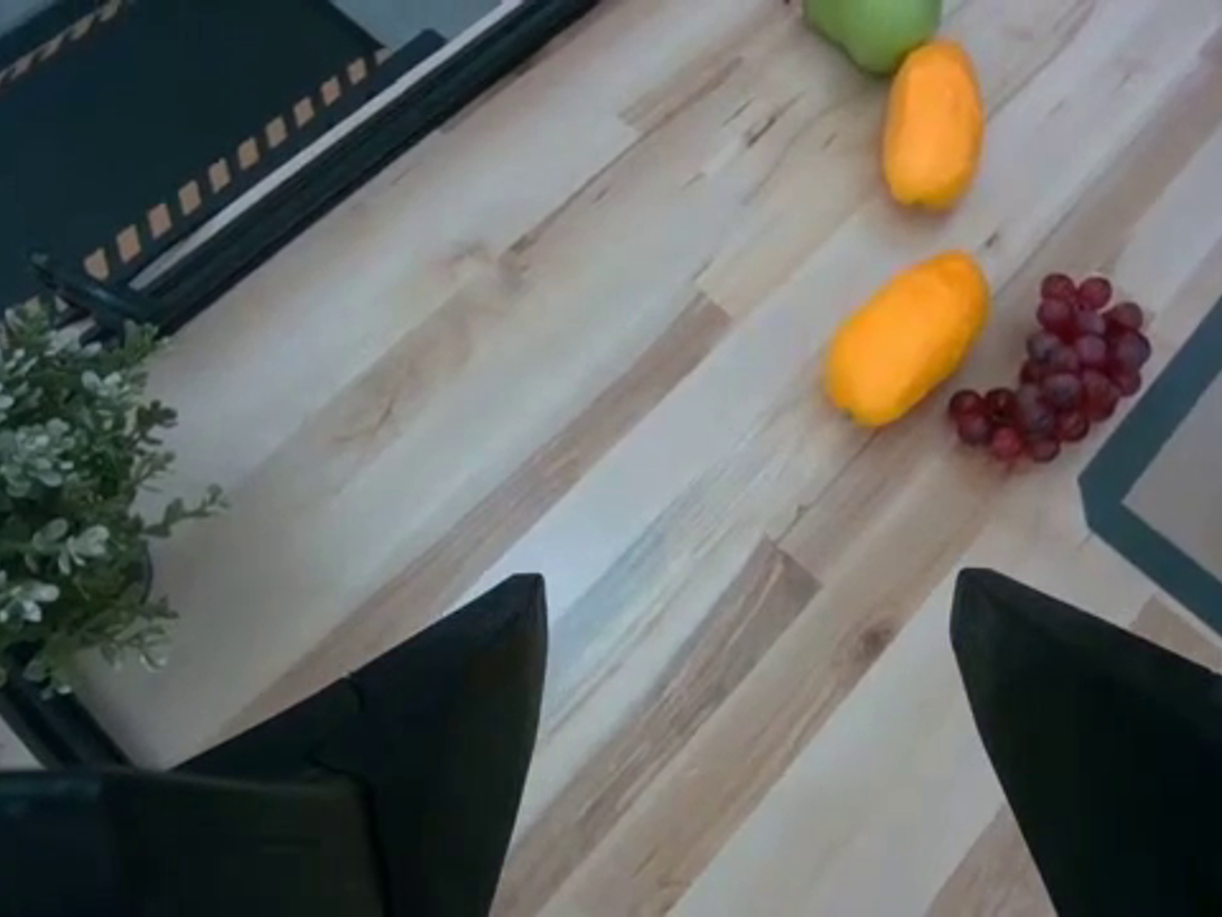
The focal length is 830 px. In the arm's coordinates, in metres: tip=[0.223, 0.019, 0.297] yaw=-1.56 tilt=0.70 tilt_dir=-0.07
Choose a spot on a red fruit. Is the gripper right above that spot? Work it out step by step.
Red fruit: pixel (1093, 296)
Going straight down, the gripper lands at: (651, 724)
Error right in the image ≈ 0.235 m
Error up in the image ≈ 0.219 m
Image right, in the arm's axes = (cos(yaw), sin(yaw)) = (cos(-1.56), sin(-1.56)) = (0.011, -1.000)
Image up, in the arm's axes = (-sin(yaw), cos(yaw)) = (1.000, 0.011)
Move = error right × image right + error up × image up = 0.235 × (0.011, -1.000) + 0.219 × (1.000, 0.011) = (0.222, -0.233) m
Target = tip + move = (0.223, 0.019) + (0.222, -0.233) = (0.445, -0.214) m
Length of the move = √(0.222² + (-0.233)²) = 0.322 m
Lined up (within 0.02 m)? 0.322 ≥ 0.02, so no
